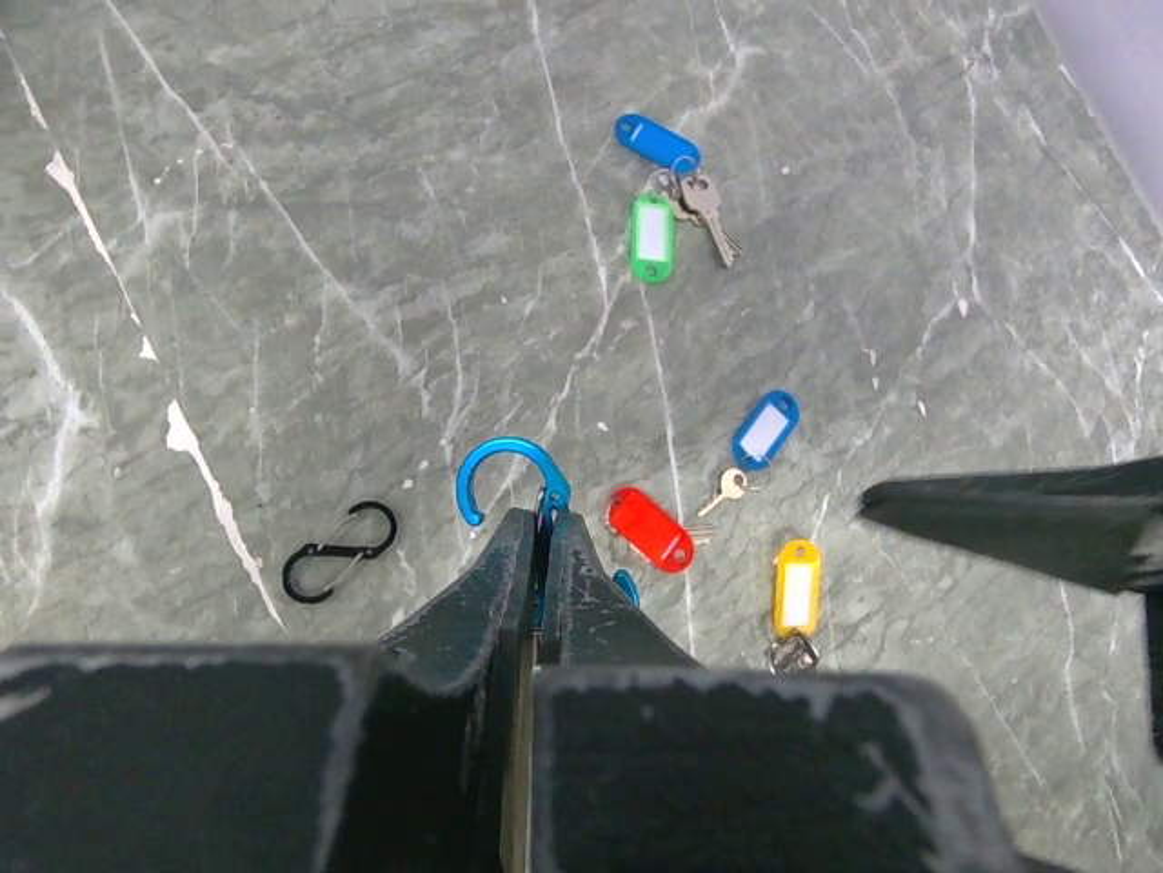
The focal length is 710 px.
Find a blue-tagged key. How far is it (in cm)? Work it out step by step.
Position in the image: (636, 131)
Edges: (617, 122), (698, 166)
Apparent size = √((698 − 617)² + (166 − 122)²) = 92 px
Real size ≈ 4.9 cm
Depth = focal length × real size / apparent size = 710 × 4.9 / 92 = 37.8 cm
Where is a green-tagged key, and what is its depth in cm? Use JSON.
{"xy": [651, 217], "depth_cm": 36.5}
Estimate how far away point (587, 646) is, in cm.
7.8
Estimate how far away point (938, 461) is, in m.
0.39
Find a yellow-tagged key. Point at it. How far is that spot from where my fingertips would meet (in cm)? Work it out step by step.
Where the fingertips would meet: pixel (585, 531), depth ≈ 14.9 cm
Yellow-tagged key: pixel (796, 564), depth ≈ 33.9 cm
Ahead = object depth − fingertip depth = 33.9 − 14.9 = 19.0 cm
Right of the fingertips ≈ 10.2 cm
Down from the fingertips ≈ 4.0 cm
Total distance = √(ahead² + right² + down²) = √(19.0² + 10.2² + 4.0²) = 21.9 cm
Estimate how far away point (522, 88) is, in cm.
36.3
